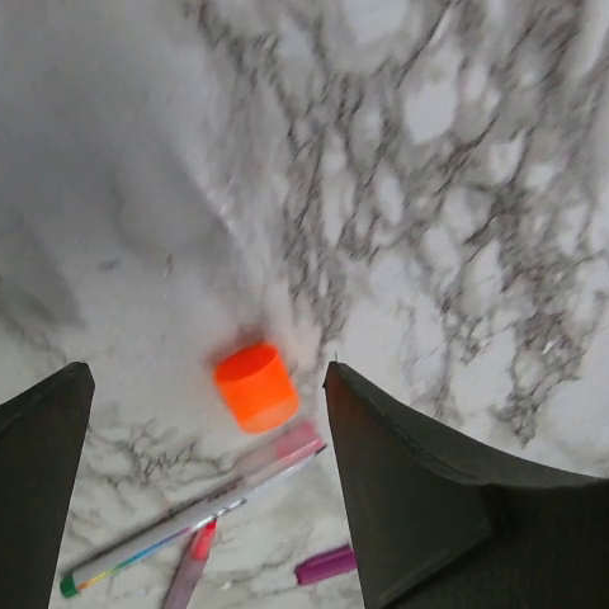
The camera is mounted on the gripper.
[request] For an observer way out past the magenta cap at (338, 561) and the orange cap at (254, 383), facing the camera, which would be the foreground object, the magenta cap at (338, 561) or the orange cap at (254, 383)?
[a] the magenta cap [b] the orange cap
[reply] [a]
[request] If the gripper visits the magenta cap at (338, 561) and then comes home, is the outward part of the trip rightward as seen from the wrist camera?
[a] no [b] yes
[reply] [b]
[request] Judging sizes from this photo as if everything were the same distance away, would you underestimate or overestimate the size of the magenta cap at (338, 561) relative to the orange cap at (254, 383)?
[a] overestimate [b] underestimate
[reply] [b]
